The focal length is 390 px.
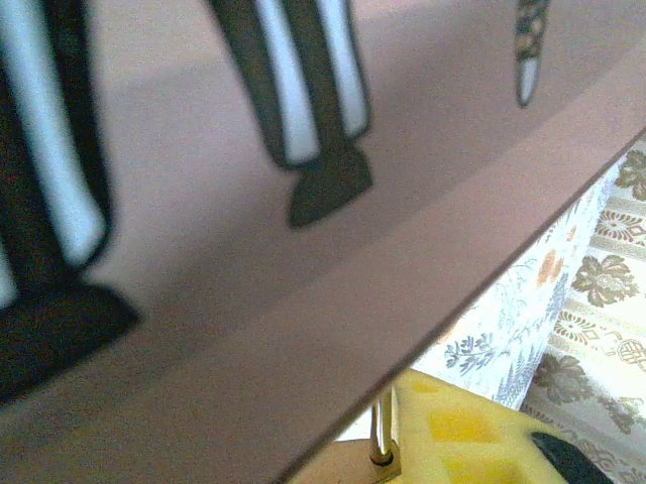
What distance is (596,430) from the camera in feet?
1.587

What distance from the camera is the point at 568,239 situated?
15.41 inches

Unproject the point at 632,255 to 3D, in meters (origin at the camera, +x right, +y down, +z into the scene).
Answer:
(0.376, 0.016, 0.478)

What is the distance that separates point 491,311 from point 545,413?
32.9 centimetres

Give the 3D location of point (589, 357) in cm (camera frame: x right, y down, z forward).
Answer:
(33.6, 14.7, 49.6)

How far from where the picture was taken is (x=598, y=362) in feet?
1.606

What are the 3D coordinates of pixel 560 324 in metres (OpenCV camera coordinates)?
(0.314, 0.110, 0.523)

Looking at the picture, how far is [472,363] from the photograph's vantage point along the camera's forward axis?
0.312m

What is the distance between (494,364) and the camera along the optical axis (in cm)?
35.5

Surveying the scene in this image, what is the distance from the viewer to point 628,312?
47.4 cm

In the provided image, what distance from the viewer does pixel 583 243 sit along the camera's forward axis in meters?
0.442

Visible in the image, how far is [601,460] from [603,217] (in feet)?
0.989

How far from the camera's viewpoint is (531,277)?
34.7 centimetres

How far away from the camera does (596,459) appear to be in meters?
0.480
